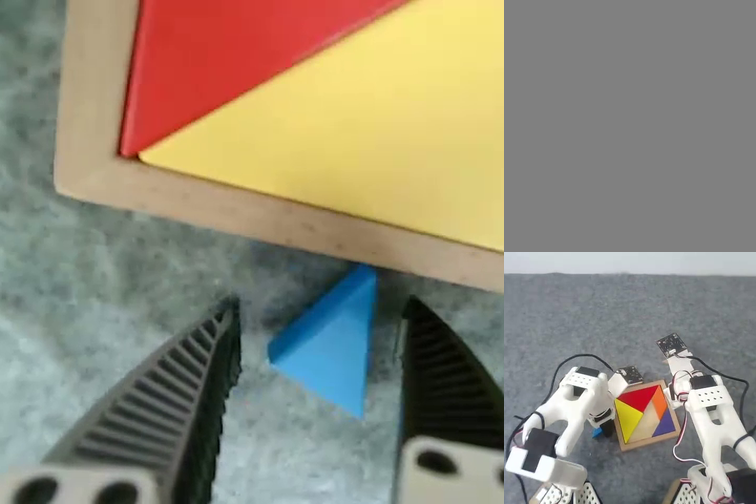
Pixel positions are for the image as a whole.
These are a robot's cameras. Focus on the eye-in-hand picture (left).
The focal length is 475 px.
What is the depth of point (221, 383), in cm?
10.5
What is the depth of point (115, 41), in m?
0.073
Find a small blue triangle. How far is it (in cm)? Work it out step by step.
Location: (329, 340)
Edge pixels: (281, 330), (368, 341)
Size in the image = sqrt((368 - 281)^2 + (341 - 330)^2) = 88 px
Real size ≈ 2.2 cm
Depth = focal length * real size / size in the image = 475 * 2.2 / 88 = 11.9 cm
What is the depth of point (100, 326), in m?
0.119
